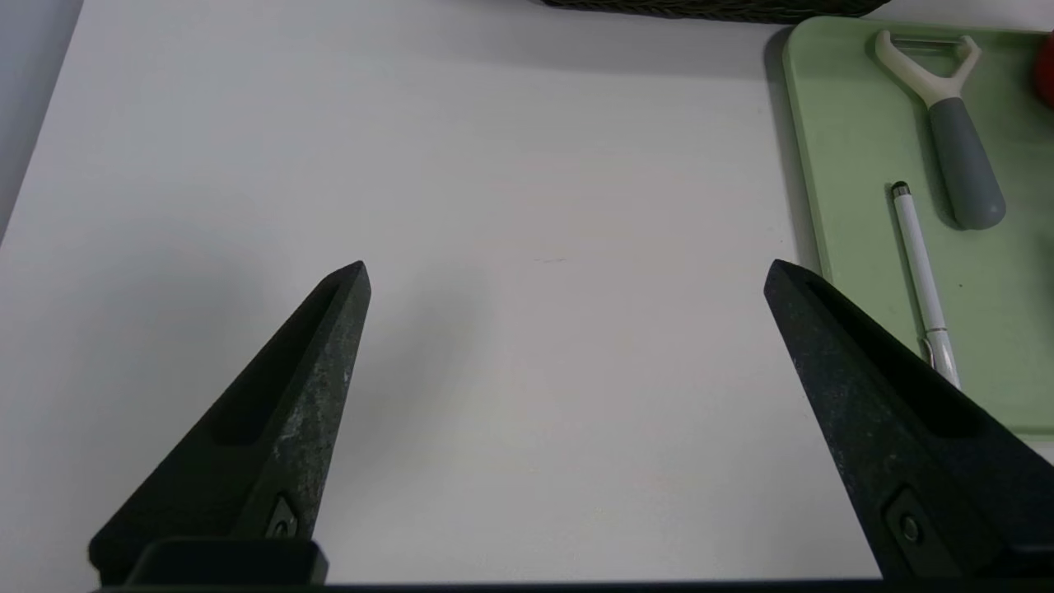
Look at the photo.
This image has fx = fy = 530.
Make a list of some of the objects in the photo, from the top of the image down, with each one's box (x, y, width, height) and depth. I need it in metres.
1. green tray: [784, 17, 270, 422], 0.331 m
2. gray vegetable peeler: [875, 30, 130, 200], 0.302 m
3. white stylus pen: [892, 181, 69, 207], 0.283 m

